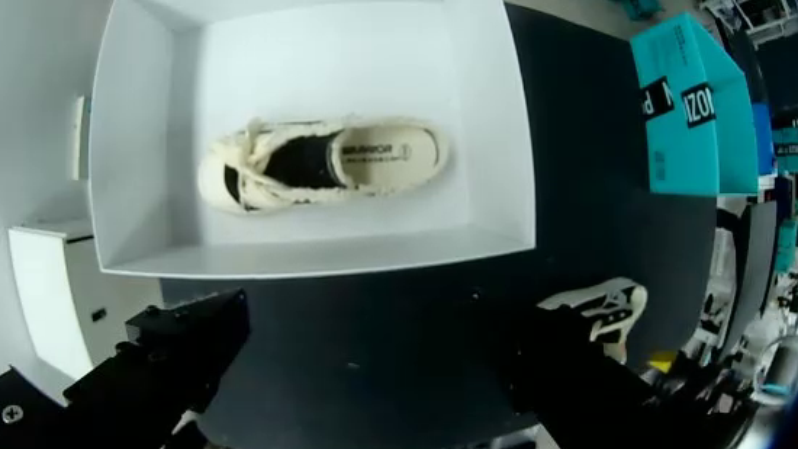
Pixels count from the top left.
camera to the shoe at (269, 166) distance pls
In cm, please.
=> 28.5
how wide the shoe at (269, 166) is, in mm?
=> 67
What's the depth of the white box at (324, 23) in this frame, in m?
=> 0.339
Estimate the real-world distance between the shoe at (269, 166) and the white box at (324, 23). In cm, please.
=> 19.4
